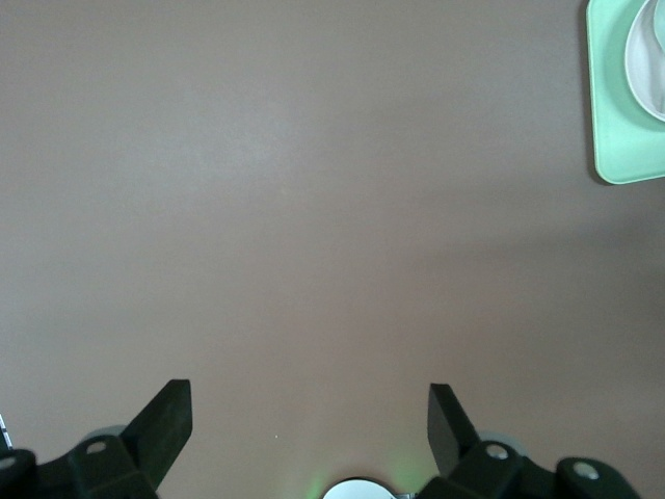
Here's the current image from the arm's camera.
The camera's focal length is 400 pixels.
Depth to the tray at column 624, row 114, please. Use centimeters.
Roughly 55.3 centimeters from the viewpoint.
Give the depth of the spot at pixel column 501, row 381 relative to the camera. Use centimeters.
64.6 centimeters, roughly.
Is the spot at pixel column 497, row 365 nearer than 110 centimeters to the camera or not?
yes
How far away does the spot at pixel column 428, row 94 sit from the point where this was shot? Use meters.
I'd estimate 0.571 meters.
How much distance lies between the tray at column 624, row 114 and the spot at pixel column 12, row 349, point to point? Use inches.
Approximately 41.4 inches.
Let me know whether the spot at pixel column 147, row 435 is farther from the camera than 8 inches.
no
